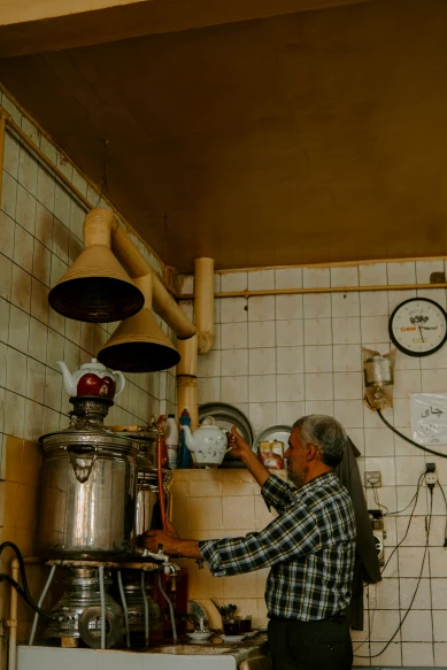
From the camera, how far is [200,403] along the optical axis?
561 centimetres

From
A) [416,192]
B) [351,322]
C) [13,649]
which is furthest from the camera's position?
[351,322]

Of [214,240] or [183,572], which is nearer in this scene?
[183,572]

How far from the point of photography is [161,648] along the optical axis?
3.11 meters

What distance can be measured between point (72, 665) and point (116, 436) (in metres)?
0.89

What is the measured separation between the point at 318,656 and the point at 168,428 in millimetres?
2003

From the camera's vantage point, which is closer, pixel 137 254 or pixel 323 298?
pixel 137 254

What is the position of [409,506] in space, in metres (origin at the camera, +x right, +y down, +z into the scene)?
(1.19, 1.09, 5.18)

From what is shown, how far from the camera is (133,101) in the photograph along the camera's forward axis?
12.5 feet

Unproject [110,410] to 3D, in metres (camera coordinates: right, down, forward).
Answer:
(-0.63, 0.42, 4.53)

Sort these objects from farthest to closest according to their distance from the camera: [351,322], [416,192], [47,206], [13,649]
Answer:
1. [351,322]
2. [416,192]
3. [47,206]
4. [13,649]

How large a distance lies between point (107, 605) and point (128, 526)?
0.32 m

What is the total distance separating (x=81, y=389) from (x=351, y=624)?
224 centimetres

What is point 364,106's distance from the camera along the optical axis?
12.5 feet

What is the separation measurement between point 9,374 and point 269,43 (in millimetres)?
1719

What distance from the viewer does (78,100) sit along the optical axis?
376 cm

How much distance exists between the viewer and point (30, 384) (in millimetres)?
3568

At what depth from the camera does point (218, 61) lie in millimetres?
3501

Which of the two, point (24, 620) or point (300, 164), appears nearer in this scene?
point (24, 620)

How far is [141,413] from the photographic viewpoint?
507 cm

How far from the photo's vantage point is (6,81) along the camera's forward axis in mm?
3544

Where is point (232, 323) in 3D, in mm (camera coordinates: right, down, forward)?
(64, -79, 5753)

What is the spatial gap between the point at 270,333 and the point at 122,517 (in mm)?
2648
